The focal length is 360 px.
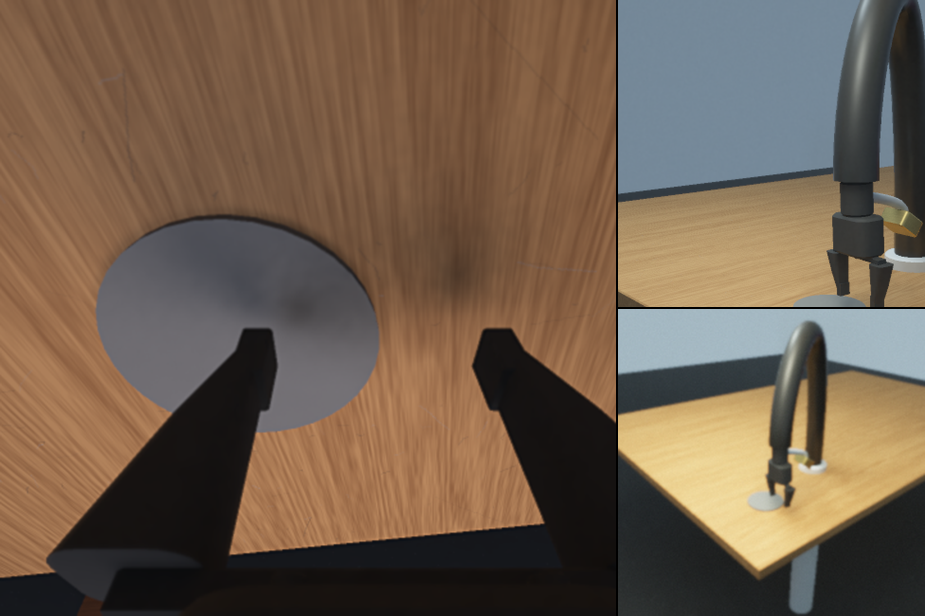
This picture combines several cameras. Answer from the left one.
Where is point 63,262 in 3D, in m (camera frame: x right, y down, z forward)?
(-0.076, -0.014, 0.121)

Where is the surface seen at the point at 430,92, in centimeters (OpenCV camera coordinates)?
(3.1, -5.3, 8.6)

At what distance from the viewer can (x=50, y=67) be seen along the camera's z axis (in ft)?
0.296

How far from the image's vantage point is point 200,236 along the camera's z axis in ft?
0.356

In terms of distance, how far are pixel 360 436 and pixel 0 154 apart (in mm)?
160

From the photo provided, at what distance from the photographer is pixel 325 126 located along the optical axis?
0.304 ft

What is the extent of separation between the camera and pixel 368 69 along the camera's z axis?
85 millimetres

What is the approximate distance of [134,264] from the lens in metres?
0.115

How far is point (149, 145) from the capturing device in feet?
0.324

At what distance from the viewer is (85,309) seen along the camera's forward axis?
132mm

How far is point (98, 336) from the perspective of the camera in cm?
13.8

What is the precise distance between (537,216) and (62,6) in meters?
0.129

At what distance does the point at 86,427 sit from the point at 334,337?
0.123 metres

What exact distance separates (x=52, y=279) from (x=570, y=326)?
18.0 cm

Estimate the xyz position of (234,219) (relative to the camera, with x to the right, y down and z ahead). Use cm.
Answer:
(-2.1, -2.5, 10.6)

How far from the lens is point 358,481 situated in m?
0.191

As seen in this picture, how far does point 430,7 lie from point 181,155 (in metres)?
0.069
